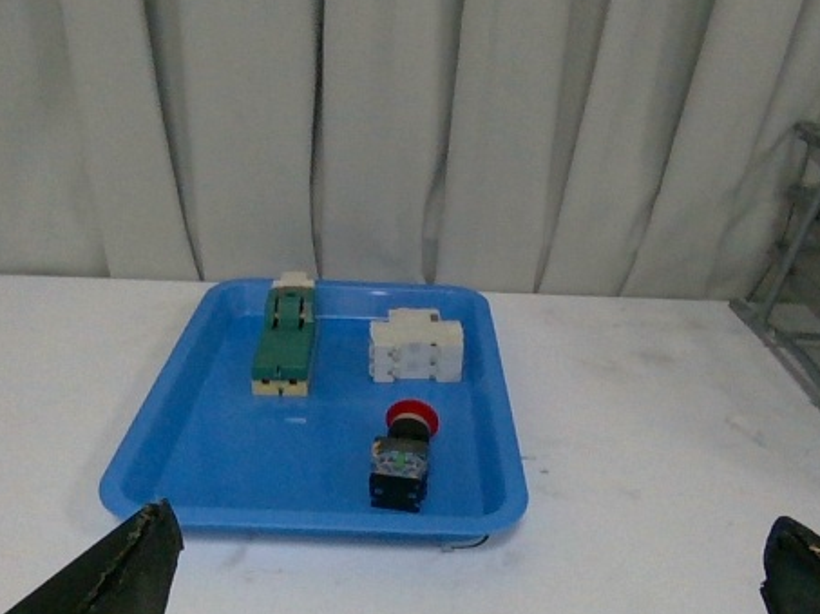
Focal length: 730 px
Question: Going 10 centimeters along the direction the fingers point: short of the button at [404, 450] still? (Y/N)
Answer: Y.

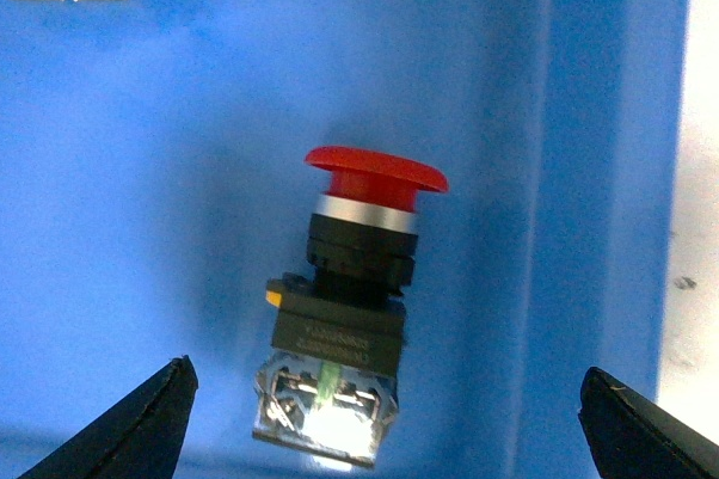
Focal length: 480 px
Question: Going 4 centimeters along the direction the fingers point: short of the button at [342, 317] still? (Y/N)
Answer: N.

